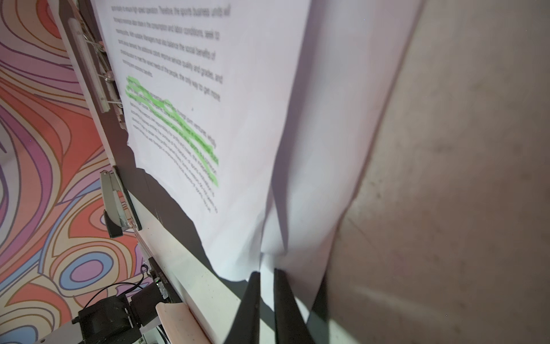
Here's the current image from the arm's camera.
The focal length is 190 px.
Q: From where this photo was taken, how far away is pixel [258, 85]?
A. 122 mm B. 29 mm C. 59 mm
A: C.
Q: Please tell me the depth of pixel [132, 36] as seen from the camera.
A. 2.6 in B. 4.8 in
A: B.
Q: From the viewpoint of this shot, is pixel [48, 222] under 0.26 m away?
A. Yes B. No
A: B.
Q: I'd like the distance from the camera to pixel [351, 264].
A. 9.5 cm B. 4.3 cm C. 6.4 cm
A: C.
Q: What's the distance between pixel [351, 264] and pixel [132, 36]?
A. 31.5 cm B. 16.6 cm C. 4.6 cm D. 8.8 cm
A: B.
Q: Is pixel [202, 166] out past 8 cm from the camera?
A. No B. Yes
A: B.
